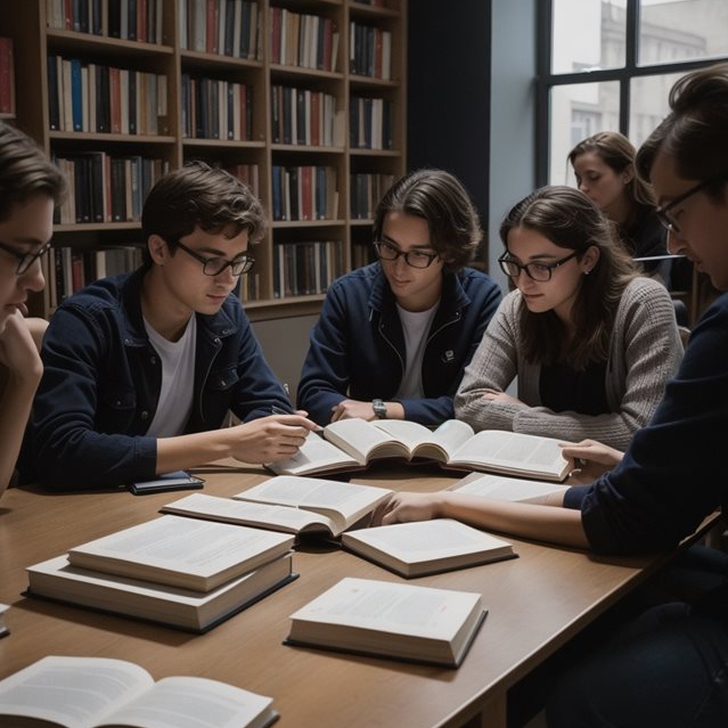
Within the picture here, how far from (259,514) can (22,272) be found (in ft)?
1.76

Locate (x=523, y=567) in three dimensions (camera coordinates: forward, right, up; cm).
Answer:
(139, 24, -31)

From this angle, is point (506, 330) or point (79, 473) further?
point (506, 330)

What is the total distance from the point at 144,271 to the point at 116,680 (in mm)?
1262

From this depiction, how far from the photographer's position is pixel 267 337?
4.38 m

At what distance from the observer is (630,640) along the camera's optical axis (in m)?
1.27

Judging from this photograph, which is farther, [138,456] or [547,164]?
[547,164]

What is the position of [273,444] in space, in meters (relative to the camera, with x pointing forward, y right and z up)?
(1.87, -0.18, -0.17)

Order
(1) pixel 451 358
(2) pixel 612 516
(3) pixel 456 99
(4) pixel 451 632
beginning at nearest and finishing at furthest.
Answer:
(4) pixel 451 632 → (2) pixel 612 516 → (1) pixel 451 358 → (3) pixel 456 99

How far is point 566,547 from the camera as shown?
1473 mm

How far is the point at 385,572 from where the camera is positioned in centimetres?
137

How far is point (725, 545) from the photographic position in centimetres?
213

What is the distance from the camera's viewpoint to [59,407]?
1.81 metres

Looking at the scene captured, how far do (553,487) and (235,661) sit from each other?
2.66 ft

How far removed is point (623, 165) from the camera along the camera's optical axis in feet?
12.7

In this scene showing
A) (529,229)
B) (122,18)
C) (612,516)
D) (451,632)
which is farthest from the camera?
(122,18)

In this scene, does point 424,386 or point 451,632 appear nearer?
point 451,632

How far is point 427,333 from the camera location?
8.44ft

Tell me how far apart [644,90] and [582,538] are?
150 inches

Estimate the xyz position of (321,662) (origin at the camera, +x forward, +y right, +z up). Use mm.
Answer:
(1091, -50, -355)

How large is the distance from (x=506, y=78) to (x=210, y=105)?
1.65 m

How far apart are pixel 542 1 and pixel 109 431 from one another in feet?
12.8

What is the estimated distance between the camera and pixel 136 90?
3.79 m
